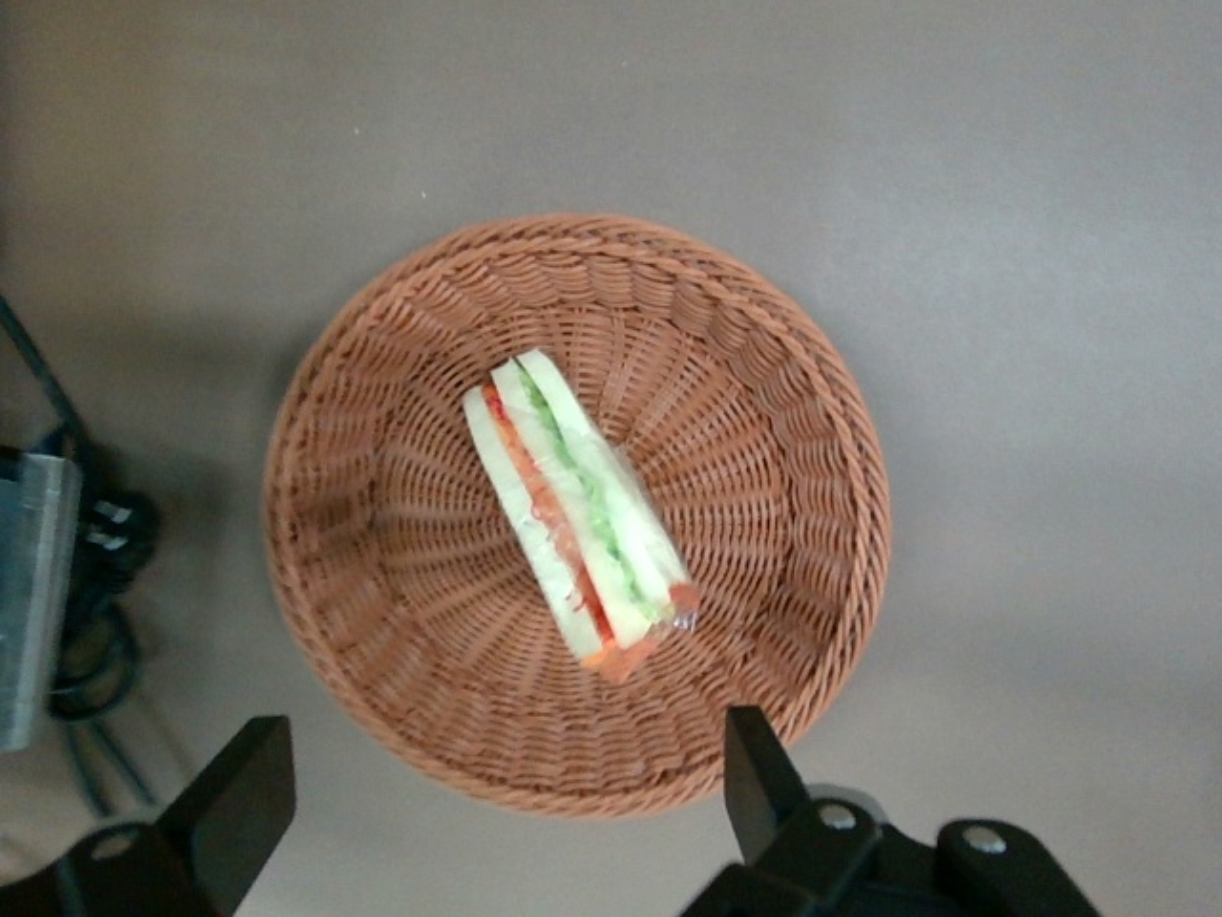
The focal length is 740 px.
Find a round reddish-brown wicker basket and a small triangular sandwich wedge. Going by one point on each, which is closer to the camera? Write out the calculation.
Round reddish-brown wicker basket: pixel (384, 402), depth ≈ 37.2 cm
Small triangular sandwich wedge: pixel (579, 516), depth ≈ 29.9 cm
Comparison: 29.9 < 37.2
Answer: small triangular sandwich wedge
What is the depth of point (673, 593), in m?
0.29
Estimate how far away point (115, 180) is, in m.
0.37
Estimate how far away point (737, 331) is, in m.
0.34
